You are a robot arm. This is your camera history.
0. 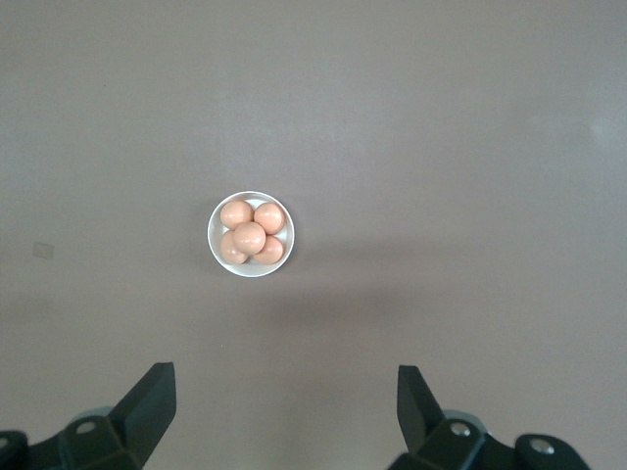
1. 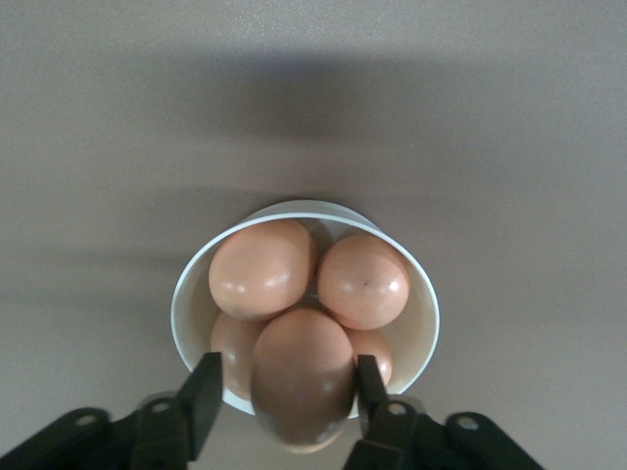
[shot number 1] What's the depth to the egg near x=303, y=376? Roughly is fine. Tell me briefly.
Its depth is about 0.14 m.
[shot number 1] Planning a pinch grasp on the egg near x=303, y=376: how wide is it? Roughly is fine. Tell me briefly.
About 0.04 m, judging by the image.
